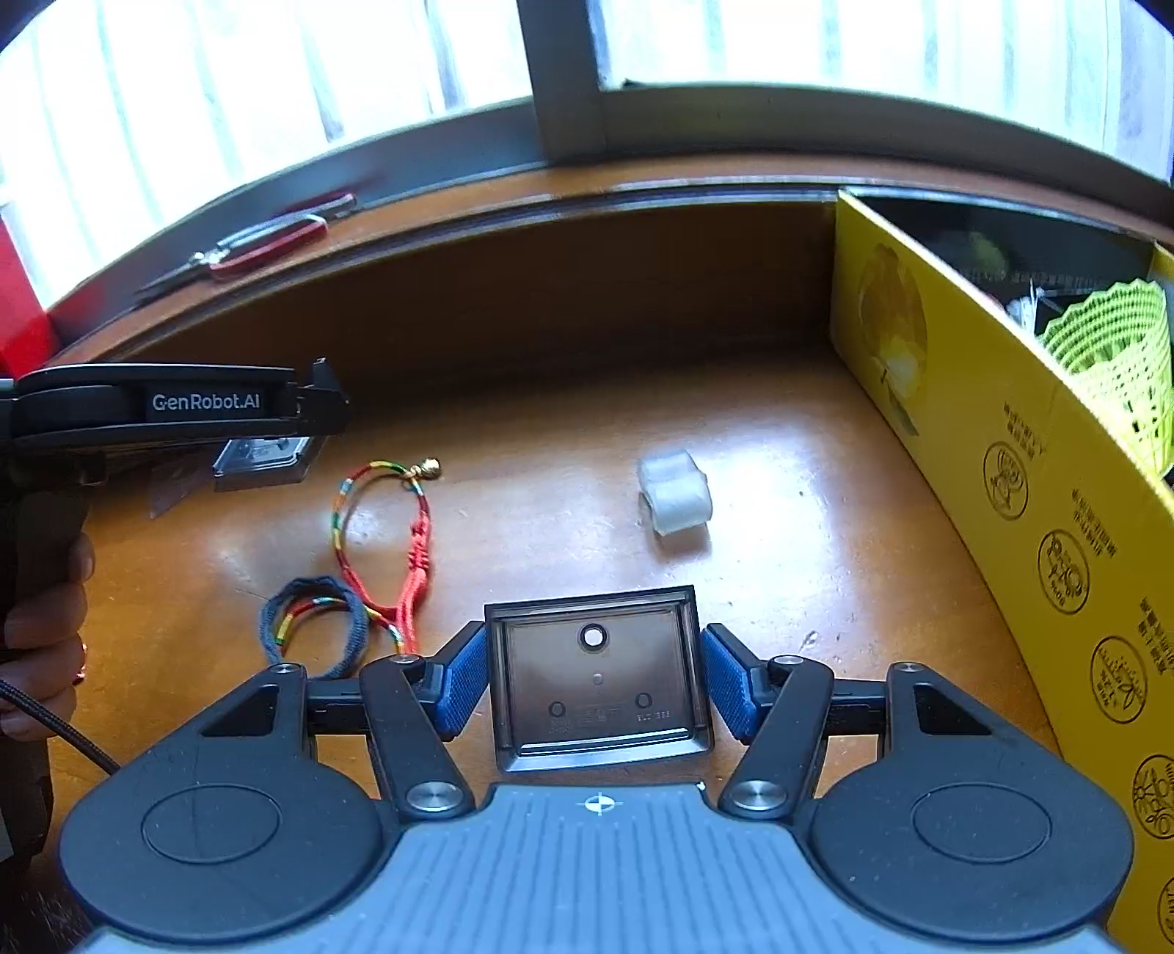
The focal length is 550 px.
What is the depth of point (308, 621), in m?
0.21
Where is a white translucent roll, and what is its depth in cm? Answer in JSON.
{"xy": [674, 492], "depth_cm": 20.7}
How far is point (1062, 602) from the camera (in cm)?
12.6
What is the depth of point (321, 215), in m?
0.30
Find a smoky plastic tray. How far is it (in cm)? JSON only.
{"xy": [597, 690], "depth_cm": 12.6}
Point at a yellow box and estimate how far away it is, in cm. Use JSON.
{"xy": [1026, 478], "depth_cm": 13.9}
